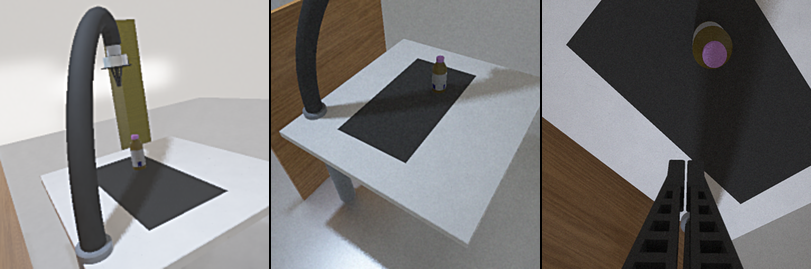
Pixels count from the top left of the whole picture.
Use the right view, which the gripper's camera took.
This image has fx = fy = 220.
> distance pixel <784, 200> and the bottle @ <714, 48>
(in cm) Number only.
49.5
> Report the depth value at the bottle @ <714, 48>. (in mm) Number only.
267
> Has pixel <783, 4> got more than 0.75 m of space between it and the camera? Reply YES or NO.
NO
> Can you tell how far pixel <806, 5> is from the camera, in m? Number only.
0.355
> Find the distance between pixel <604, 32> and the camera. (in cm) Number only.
40.5
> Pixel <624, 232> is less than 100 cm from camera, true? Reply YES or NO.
YES
